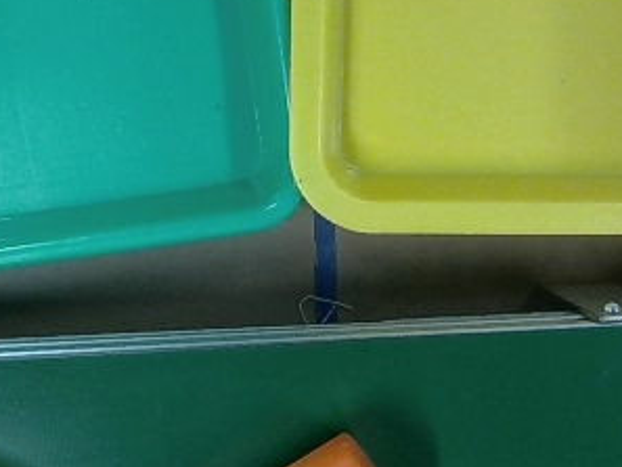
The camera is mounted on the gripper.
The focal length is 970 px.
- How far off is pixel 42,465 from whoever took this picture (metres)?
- 0.384 metres
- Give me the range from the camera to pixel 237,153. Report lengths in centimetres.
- 43.7 centimetres
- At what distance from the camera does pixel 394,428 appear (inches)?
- 15.5 inches
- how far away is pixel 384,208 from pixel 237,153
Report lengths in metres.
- 0.071 metres
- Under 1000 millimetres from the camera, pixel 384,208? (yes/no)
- yes
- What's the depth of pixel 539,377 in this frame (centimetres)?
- 39.3 centimetres
